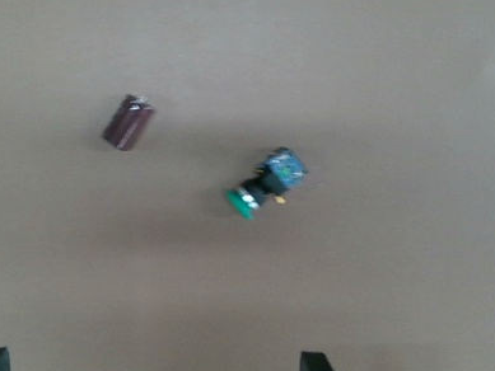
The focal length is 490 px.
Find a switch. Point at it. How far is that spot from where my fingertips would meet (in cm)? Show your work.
Where the fingertips would meet: at (159, 361), depth: about 16.4 cm
Switch: at (264, 184), depth: about 49.6 cm
Forward = object depth - fingertip depth = 49.6 - 16.4 = 33.2 cm
Right of the fingertips: about 8.4 cm
Down from the fingertips: about -5.7 cm
Distance = sqrt(forward^2 + right^2 + down^2) = sqrt(33.2^2 + 8.4^2 + (-5.7)^2) = 34.7 cm
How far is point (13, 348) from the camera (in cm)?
55.4
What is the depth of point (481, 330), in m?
0.547
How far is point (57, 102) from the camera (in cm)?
50.1
